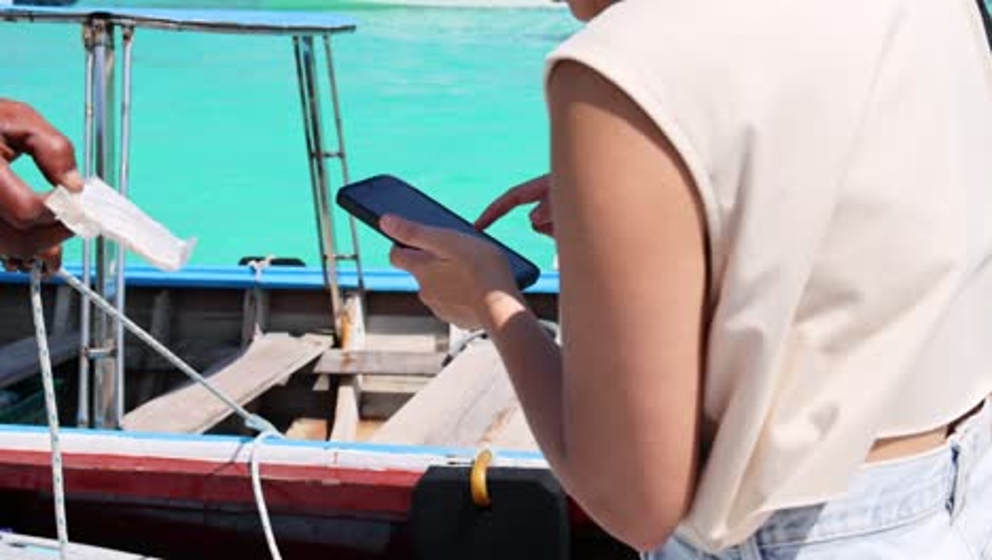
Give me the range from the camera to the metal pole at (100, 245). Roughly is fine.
It's 431 cm away.
